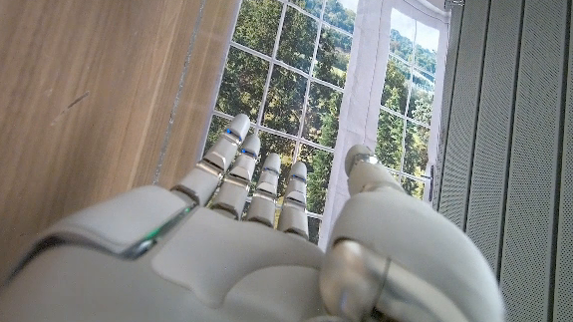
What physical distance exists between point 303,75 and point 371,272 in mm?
733

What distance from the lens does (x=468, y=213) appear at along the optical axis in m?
1.373

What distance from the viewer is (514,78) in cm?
132.5

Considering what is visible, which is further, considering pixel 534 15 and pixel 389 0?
pixel 534 15

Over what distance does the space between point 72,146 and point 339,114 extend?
0.693 meters

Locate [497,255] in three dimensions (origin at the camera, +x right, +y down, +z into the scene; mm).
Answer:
(1110, 463, 1194)

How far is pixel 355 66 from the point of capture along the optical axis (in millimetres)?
804

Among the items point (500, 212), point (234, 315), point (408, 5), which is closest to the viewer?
point (234, 315)

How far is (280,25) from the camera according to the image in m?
0.724

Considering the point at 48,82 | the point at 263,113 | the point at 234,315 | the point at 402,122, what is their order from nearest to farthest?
the point at 234,315 → the point at 48,82 → the point at 263,113 → the point at 402,122

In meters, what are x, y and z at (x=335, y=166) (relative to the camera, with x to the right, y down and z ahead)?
(0.155, 0.019, 0.722)

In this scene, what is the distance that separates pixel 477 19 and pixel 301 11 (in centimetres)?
157.3

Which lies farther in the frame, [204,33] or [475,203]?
[475,203]

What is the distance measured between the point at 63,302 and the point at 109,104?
0.199 metres

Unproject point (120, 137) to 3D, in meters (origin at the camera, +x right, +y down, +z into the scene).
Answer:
(-0.166, -0.022, 0.218)

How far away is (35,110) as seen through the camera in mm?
127

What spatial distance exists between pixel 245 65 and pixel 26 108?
0.594 m

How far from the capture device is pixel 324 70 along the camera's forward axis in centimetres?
75.9

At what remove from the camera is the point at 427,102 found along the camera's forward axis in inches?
34.57

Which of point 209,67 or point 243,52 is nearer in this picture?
point 209,67

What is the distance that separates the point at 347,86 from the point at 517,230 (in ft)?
3.789

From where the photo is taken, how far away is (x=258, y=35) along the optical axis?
69.3cm

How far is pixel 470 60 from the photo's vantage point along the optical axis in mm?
1588
